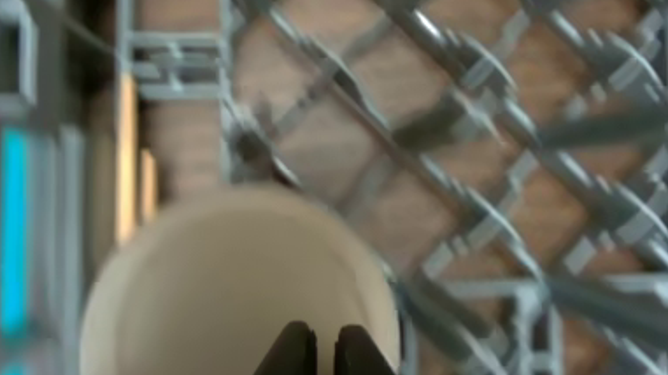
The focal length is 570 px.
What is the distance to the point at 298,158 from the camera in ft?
0.695

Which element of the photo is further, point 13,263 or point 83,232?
point 13,263

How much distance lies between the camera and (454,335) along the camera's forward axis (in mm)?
206

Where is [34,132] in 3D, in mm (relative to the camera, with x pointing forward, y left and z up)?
(135, 72, 13)

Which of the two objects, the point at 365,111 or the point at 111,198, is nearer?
the point at 111,198

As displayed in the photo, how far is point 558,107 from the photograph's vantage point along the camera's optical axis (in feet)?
0.709

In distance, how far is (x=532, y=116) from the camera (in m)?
0.216

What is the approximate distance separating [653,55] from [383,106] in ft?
0.345

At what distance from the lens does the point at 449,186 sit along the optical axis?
0.707 feet

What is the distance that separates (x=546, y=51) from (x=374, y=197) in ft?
0.286

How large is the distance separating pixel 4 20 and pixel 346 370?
11.0cm

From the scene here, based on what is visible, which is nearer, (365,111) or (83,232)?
(83,232)

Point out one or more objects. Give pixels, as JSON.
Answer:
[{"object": "small white cup", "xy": [190, 325]}]

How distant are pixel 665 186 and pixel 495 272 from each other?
70 mm

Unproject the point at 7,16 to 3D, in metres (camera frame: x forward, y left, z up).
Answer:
(0.126, 0.075, 0.039)

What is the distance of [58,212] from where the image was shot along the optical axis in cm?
15.1

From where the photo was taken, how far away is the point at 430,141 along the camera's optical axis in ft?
0.706

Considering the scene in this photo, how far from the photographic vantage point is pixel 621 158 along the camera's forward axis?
0.214 m
